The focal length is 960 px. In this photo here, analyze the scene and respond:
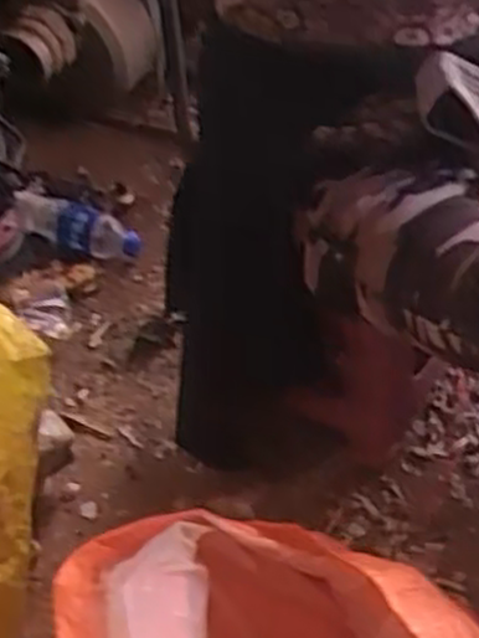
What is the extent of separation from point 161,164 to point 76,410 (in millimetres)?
545

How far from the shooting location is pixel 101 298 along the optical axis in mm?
1460

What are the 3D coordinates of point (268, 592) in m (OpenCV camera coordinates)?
(0.022, 0.222, 0.759)

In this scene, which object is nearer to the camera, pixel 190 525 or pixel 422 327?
pixel 190 525

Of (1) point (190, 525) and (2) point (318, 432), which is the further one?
(2) point (318, 432)

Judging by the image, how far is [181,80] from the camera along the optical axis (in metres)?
1.773

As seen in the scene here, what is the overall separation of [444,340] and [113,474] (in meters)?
0.544

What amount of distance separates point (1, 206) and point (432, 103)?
70.8cm

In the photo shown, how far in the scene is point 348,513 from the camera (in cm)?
112.8

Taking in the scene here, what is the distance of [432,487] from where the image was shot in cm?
114.6

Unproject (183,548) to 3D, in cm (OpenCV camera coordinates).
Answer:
(-4.4, 17.5, 72.5)

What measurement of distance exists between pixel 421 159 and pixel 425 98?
0.054m

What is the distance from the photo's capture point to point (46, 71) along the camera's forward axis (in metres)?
1.695

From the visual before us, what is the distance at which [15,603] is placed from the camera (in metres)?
0.974

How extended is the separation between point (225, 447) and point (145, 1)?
2.809ft

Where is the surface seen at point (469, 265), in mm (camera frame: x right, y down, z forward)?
(188, -43, 784)

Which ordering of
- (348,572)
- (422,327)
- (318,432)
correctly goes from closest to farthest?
(348,572) < (422,327) < (318,432)

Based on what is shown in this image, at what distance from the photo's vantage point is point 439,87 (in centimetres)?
90.8

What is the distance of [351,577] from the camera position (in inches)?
26.10

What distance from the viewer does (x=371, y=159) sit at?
3.156 ft

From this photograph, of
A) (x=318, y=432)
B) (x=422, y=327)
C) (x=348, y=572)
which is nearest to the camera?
(x=348, y=572)

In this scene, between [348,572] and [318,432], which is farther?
[318,432]

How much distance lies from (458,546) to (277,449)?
27.6 cm
